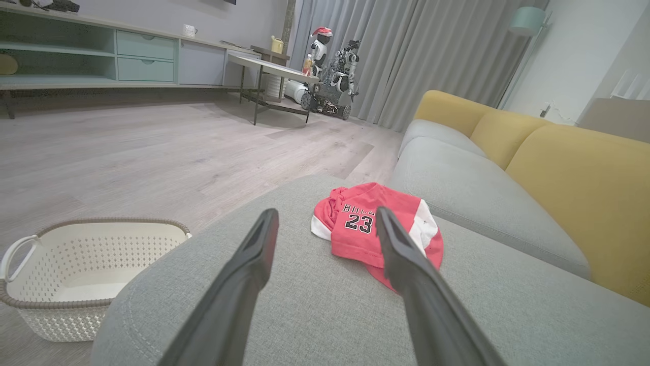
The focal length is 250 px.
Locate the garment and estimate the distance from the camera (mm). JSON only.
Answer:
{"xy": [356, 223], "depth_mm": 341}

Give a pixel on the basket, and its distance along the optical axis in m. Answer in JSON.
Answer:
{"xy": [92, 265], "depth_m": 0.592}

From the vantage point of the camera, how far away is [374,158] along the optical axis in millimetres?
2106

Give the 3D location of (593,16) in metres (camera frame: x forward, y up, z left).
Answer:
(1.688, 1.334, -1.999)

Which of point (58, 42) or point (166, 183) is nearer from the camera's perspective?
point (166, 183)

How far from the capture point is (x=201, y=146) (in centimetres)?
140.9

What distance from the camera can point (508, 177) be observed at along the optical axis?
1.182 m

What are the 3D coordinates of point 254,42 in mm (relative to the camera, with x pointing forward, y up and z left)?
(2869, 1778, 832)

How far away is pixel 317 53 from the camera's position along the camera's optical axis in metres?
3.367

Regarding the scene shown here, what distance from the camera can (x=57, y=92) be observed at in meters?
1.554

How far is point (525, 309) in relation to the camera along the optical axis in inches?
12.53

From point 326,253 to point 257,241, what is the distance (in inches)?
9.95

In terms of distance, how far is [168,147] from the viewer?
1.289m

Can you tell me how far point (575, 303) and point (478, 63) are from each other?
3.648m

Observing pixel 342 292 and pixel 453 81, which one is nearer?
pixel 342 292

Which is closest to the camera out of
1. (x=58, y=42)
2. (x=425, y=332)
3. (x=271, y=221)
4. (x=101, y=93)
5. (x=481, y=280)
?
(x=425, y=332)

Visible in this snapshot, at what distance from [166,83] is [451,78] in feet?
10.743

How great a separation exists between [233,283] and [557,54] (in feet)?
10.244

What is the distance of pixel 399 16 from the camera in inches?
126.19
